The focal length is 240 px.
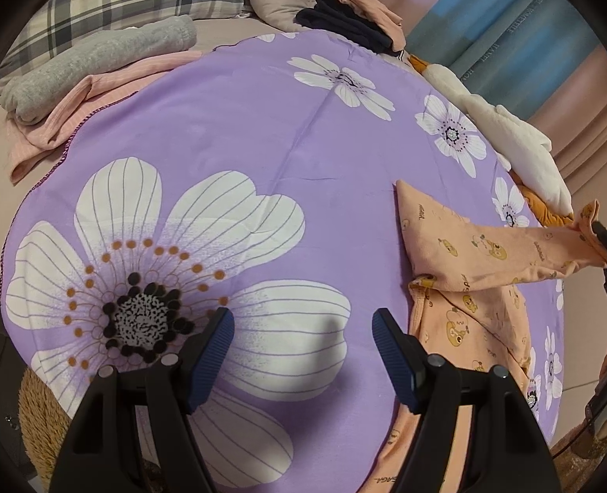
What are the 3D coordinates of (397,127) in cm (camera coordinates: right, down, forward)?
(17.0, -21.8, 37.8)

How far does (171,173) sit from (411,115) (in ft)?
1.775

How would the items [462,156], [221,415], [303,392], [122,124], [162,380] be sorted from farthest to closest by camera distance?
[462,156]
[122,124]
[303,392]
[221,415]
[162,380]

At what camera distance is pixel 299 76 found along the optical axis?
318mm

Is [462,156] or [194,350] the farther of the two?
[462,156]

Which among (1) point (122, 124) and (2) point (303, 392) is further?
(1) point (122, 124)

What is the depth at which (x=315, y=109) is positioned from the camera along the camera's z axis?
278mm

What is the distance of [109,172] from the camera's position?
128 millimetres

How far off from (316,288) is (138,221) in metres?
0.126

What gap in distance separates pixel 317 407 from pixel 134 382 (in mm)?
103

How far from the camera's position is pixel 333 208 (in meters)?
0.204

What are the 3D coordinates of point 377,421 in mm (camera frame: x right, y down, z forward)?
(51, 121, 127)

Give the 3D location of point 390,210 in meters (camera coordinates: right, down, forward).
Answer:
(0.091, -0.038, 0.240)

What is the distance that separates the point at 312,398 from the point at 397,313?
0.322ft

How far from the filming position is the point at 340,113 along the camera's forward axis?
304mm

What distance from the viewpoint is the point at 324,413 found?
12.0 centimetres

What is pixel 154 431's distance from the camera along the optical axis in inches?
1.57

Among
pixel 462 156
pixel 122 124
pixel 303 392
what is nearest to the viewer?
pixel 303 392

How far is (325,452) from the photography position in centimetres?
10.7

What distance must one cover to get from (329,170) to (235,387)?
200 millimetres

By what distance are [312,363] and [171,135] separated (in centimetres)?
20.6

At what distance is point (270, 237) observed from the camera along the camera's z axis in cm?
16.3

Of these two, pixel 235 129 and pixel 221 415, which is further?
pixel 235 129
